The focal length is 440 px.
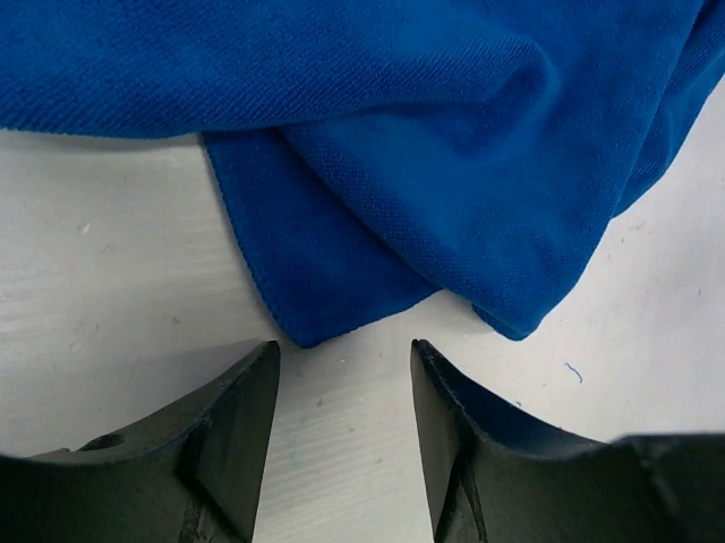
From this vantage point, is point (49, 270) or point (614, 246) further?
point (614, 246)

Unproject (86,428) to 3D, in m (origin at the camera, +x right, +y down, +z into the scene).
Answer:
(-0.082, 0.044, 0.126)

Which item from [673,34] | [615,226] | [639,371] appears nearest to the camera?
[673,34]

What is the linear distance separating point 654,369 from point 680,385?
4.8cm

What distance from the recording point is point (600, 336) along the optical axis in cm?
25.3

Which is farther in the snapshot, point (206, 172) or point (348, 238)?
point (348, 238)

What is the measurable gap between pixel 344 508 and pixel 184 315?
109 mm

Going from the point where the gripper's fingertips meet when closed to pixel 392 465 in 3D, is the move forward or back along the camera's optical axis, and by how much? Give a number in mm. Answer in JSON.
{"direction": "forward", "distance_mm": 43}

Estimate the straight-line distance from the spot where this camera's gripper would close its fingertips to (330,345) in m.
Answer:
0.01

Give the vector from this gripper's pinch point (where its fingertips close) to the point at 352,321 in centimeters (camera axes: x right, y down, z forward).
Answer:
(0.2, -0.8, 1.2)

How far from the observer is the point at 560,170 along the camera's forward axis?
0.564 ft

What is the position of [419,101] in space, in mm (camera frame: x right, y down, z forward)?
(15, -53, 133)

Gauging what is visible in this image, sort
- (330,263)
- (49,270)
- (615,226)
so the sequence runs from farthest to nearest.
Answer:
(615,226)
(330,263)
(49,270)

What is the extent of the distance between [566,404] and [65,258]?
0.811ft

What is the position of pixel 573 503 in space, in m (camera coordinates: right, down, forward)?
(0.020, 0.023, 0.043)

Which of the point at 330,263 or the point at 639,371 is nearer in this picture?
the point at 330,263

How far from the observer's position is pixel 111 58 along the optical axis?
0.09 meters

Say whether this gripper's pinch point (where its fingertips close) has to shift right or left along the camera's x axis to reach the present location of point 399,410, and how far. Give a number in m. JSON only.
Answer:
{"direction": "right", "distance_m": 0.021}

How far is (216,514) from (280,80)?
0.321ft

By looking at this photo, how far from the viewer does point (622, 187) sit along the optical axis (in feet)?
0.57

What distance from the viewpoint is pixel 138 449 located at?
0.07m

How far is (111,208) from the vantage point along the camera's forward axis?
0.386 ft

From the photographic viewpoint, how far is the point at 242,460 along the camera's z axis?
0.10 m

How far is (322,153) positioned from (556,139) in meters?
0.10

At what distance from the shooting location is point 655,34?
16.9 cm

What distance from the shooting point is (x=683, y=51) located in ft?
0.62

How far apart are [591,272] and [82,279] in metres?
0.23
